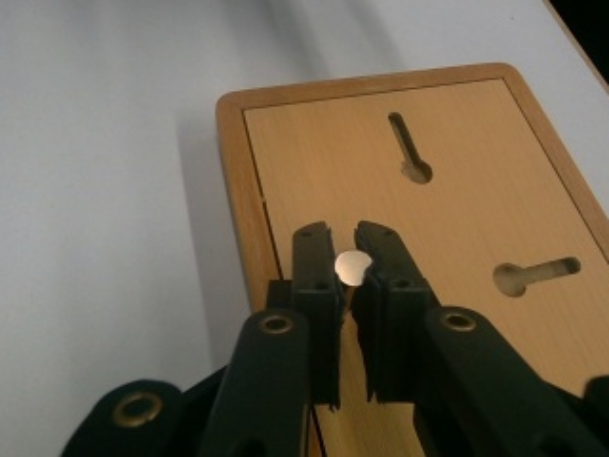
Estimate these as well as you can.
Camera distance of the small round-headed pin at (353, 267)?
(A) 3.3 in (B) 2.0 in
(A) 3.3 in
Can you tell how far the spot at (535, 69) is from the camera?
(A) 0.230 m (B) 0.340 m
(B) 0.340 m
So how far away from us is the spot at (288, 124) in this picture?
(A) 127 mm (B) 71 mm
(A) 127 mm
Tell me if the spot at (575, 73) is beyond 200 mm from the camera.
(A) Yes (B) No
(A) Yes
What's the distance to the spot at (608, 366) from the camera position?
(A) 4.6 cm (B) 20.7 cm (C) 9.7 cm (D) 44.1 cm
(C) 9.7 cm
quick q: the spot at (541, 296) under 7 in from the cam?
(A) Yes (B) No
(A) Yes
